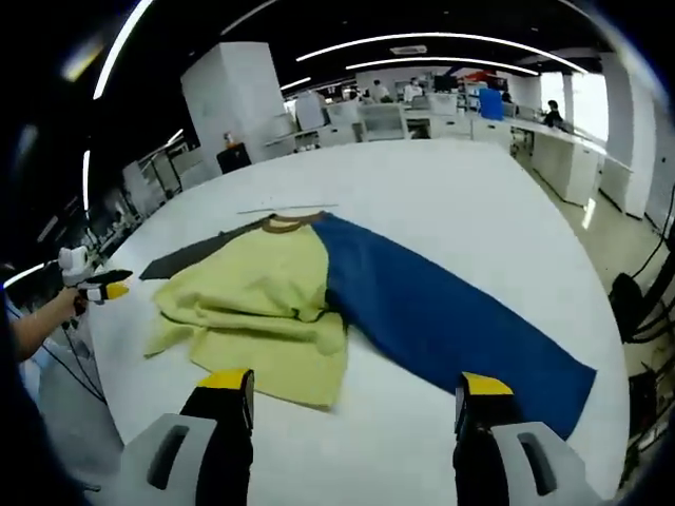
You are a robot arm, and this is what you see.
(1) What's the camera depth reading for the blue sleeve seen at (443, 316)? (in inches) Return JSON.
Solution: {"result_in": 7.5}
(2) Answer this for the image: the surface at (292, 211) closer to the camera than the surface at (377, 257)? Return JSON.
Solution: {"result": false}
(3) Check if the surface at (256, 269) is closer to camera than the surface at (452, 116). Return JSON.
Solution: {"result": true}
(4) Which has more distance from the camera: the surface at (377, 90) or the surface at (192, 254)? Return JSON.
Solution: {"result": "surface at (377, 90)"}
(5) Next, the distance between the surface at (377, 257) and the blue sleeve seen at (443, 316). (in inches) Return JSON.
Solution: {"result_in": 4.2}
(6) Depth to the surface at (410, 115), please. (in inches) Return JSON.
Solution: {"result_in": 68.8}
